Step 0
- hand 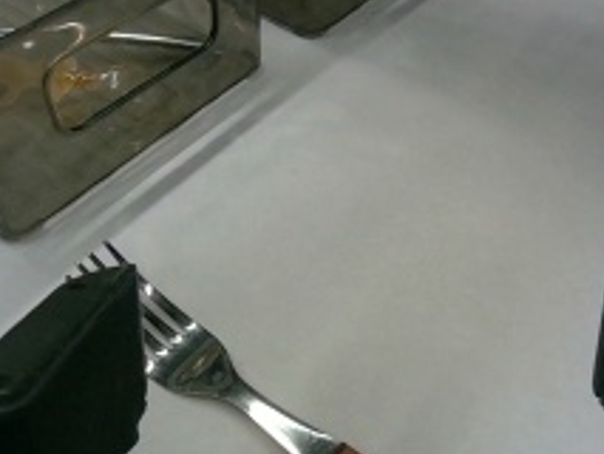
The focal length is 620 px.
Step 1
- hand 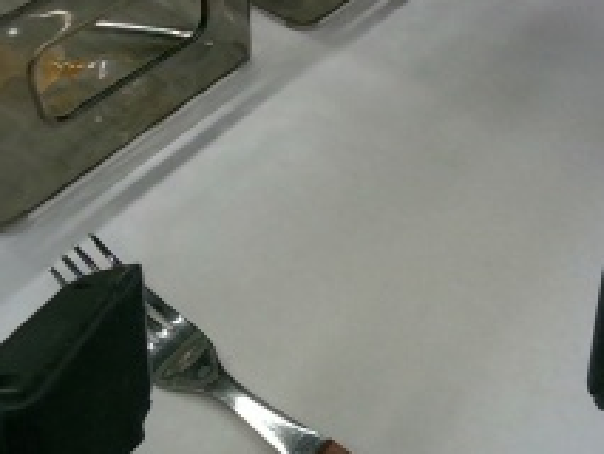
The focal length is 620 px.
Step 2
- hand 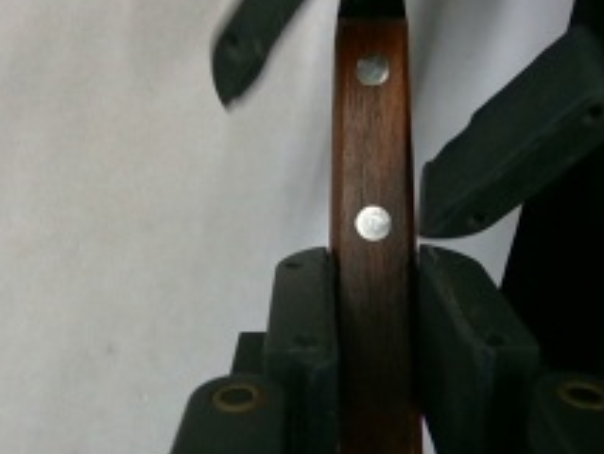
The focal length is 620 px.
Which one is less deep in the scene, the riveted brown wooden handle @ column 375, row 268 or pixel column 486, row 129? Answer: The riveted brown wooden handle @ column 375, row 268.
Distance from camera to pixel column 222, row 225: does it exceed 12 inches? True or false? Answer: false
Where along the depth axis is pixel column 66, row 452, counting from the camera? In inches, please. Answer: Looks like 5.7 inches.
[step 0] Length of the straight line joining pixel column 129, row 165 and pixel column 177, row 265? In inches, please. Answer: Looks like 2.3 inches.
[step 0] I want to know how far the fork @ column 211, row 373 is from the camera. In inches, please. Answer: Roughly 7.8 inches.
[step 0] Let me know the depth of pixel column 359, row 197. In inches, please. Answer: It's 10.1 inches away.
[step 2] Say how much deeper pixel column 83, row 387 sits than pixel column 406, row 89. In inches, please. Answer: Pixel column 83, row 387 is 2.1 inches farther back.
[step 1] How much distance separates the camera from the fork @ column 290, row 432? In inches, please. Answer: Maybe 7.3 inches.
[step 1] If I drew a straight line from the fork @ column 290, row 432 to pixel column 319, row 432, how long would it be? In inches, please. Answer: ~0.4 inches
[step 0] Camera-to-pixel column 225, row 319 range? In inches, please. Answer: Roughly 8.5 inches from the viewpoint.
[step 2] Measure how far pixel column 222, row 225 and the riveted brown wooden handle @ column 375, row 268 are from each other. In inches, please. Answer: Straight line: 2.8 inches.
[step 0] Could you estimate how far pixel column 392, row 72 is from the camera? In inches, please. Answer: Roughly 12.3 inches.
